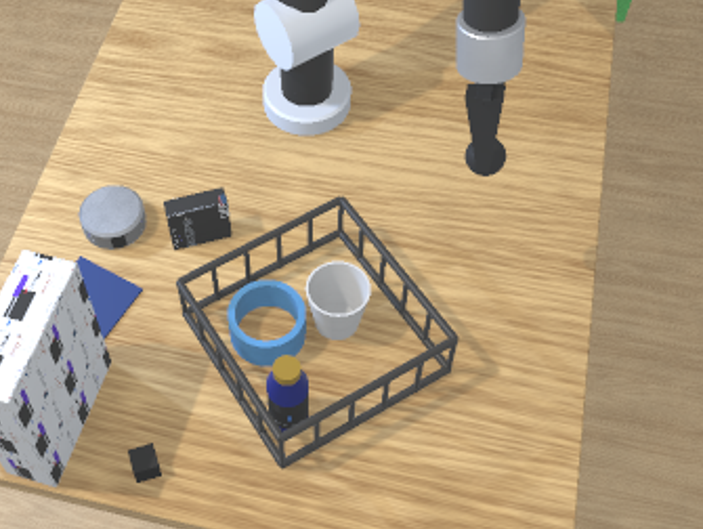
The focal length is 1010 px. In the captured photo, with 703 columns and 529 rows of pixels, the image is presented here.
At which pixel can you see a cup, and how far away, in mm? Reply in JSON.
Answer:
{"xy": [338, 297], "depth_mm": 1256}

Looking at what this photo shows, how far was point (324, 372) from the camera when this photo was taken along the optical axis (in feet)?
3.990

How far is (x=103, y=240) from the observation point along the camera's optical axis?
1281 mm

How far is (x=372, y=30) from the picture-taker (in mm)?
1535

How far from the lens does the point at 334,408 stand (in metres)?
1.101

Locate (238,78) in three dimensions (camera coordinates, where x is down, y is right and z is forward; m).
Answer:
(-0.272, -0.166, 1.475)

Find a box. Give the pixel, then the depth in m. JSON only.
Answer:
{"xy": [198, 219], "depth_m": 1.266}

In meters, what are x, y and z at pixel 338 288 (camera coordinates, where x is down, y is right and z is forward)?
(0.030, -0.016, 1.245)

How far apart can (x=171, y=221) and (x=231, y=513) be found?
14.45 inches

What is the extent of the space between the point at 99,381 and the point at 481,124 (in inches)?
21.05

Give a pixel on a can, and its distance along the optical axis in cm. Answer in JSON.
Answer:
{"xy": [112, 217], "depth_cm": 128.8}

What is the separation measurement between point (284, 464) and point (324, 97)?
527mm

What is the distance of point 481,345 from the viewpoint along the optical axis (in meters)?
1.245

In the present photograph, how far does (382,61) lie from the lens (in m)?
1.499

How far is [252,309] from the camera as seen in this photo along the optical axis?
1.260m

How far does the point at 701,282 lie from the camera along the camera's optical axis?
203.9 centimetres
